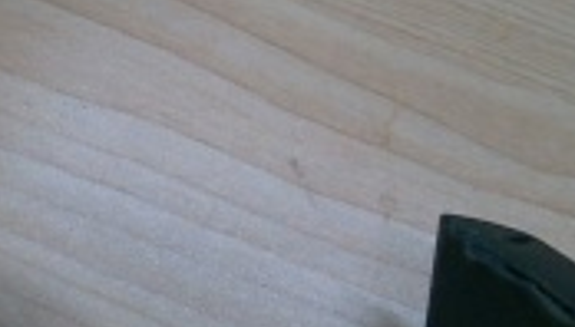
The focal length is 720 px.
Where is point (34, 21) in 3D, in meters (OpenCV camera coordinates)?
(-0.049, -0.028, 0.134)

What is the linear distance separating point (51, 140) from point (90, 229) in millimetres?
19

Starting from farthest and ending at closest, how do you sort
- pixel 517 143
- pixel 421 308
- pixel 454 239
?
pixel 517 143 → pixel 421 308 → pixel 454 239

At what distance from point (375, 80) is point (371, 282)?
4.1cm

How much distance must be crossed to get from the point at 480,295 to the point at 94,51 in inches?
3.26

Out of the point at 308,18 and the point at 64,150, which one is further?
the point at 308,18

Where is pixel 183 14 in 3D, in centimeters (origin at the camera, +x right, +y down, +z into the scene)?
(-2.1, -2.9, 14.1)

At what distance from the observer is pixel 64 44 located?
0.132m

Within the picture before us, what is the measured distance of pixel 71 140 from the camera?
0.120 meters

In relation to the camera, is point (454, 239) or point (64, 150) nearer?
point (454, 239)

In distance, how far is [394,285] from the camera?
0.380 ft

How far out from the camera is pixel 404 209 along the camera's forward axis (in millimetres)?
124

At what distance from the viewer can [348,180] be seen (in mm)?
126

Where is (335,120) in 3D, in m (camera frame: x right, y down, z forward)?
(0.008, -0.007, 0.133)

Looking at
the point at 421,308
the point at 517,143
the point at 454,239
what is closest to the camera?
the point at 454,239

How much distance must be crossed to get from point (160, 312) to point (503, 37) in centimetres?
8.8

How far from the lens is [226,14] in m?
0.143

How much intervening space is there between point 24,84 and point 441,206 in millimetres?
75

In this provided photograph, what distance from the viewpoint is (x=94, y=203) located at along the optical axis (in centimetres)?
11.4

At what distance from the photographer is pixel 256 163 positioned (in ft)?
0.408

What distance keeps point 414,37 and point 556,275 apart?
0.076 metres

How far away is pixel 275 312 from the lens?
0.359 ft

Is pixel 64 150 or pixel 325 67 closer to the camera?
pixel 64 150
